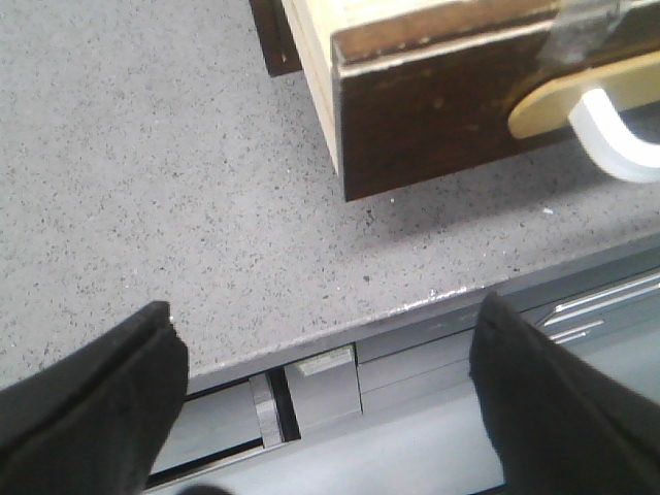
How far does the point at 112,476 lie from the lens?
0.275 ft

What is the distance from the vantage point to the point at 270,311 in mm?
283

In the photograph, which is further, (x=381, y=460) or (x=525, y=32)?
(x=381, y=460)

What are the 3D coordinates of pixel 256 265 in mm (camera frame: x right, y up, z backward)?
(-44, -24, -295)

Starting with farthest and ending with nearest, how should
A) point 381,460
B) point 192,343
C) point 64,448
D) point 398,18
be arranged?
point 381,460, point 192,343, point 398,18, point 64,448

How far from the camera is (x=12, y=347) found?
284 millimetres

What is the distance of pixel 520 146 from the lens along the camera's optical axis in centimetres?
18.4

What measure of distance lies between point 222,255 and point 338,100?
0.187 meters

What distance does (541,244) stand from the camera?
0.946 ft

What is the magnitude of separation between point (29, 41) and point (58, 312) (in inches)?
8.75

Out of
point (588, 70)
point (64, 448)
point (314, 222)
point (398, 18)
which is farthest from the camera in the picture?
point (314, 222)

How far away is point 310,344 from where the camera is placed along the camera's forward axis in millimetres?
285

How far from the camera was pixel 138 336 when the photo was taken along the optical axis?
9.2 cm

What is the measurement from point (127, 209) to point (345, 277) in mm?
144

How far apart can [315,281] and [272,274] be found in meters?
0.025

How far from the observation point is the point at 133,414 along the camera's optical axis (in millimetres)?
88

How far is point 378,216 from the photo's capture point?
0.303m

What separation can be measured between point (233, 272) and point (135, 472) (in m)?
0.204

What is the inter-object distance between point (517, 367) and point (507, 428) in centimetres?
1.3

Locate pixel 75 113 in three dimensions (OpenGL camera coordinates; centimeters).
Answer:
(-17.6, 7.6, -35.1)

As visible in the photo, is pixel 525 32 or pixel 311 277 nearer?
pixel 525 32

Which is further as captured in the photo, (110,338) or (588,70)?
(588,70)

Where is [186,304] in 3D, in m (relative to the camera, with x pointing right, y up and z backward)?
(-0.082, -0.046, -0.288)
